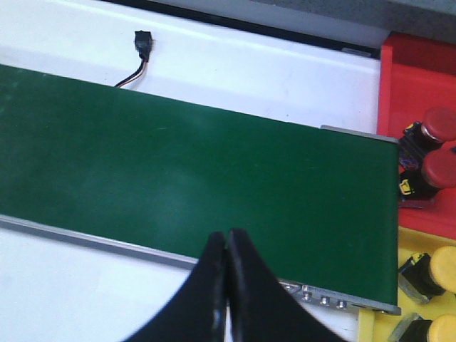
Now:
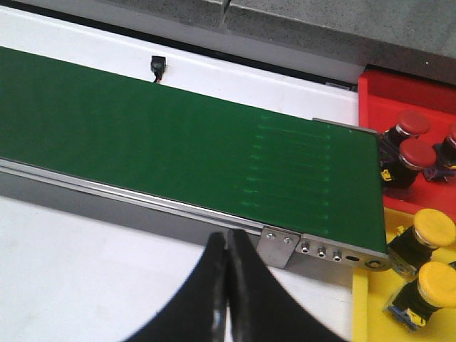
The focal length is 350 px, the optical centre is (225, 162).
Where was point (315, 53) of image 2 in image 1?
[329, 18]
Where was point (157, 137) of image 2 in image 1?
[143, 169]
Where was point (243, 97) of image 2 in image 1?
[244, 79]
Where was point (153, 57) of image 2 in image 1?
[136, 33]
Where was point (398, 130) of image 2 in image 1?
[423, 131]
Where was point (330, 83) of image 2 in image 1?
[348, 48]
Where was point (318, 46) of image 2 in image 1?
[333, 12]
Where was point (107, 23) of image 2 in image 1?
out of view
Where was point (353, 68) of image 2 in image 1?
[375, 31]
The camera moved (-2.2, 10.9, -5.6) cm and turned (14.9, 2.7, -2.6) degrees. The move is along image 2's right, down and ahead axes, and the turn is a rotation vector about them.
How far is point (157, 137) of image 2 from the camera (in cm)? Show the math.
Match in image 1: (143, 169)
Lens distortion: small
With the camera's turn undone = (143, 169) rotated by (-14.9, -2.7, 2.6) degrees = (119, 259)
Parallax in y = 259 - 137 = 122 px
Pixels from centre = 259 - 162 = 97 px
Depth = (focal length * move down - pixels from centre * move ahead) / parallax = (350 * 10.9 - 97 * (-5.6)) / 122 = (3815 - (-543.2)) / 122 = 4358.2 / 122 = 35.7 cm
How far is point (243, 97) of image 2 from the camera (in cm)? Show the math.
Match in image 1: (244, 79)
Lens distortion: small
With the camera's turn undone = (244, 79) rotated by (-14.9, -2.7, 2.6) degrees = (229, 172)
Parallax in y = 172 - 97 = 75 px
Pixels from centre = 172 - 162 = 10 px
Depth = (focal length * move down - pixels from centre * move ahead) / parallax = (350 * 10.9 - 10 * (-5.6)) / 75 = (3815 - (-56)) / 75 = 3871 / 75 = 51.6 cm
